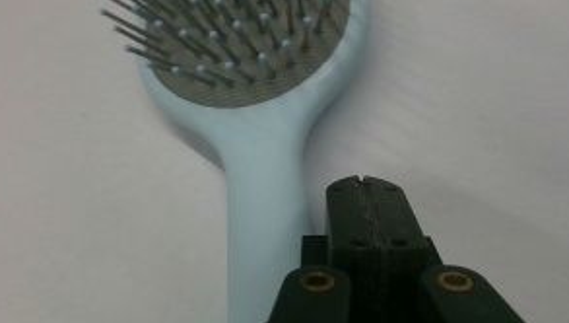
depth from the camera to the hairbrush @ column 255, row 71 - 11.1 centimetres.
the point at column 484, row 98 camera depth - 12.6 centimetres.
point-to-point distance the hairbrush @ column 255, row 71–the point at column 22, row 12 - 11.1 centimetres.
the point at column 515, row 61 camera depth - 12.9 centimetres.
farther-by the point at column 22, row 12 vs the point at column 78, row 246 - 3.8 centimetres.
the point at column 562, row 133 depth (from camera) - 11.8 centimetres.
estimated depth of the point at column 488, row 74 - 12.9 centimetres.
